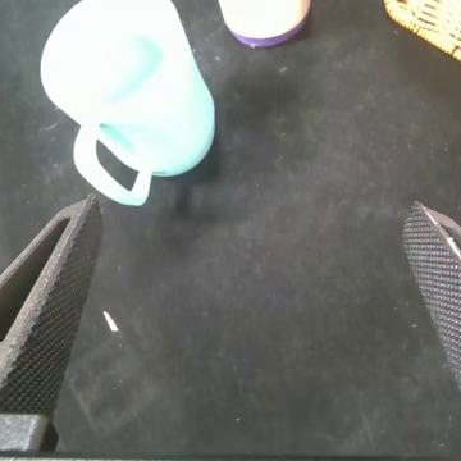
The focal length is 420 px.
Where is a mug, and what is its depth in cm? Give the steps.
Location: (151, 114)
Endpoints: (73, 118), (196, 68)
Size in pixels = √((196 − 73)² + (118 − 68)²) = 133 px
Physical size ≈ 7.3 cm
Distance from the camera = focal length × physical size ÷ size in pixels = 420 × 7.3 ÷ 133 = 23.1 cm
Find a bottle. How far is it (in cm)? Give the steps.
Location: (265, 21)
Endpoints: (226, 23), (302, 23)
Size in pixels = 302 − 226 = 76 px
Physical size ≈ 5.4 cm
Distance from the camera = focal length × physical size ÷ size in pixels = 420 × 5.4 ÷ 76 = 29.8 cm
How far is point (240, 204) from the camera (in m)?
0.268
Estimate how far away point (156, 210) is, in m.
0.283
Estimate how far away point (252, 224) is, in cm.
26.1
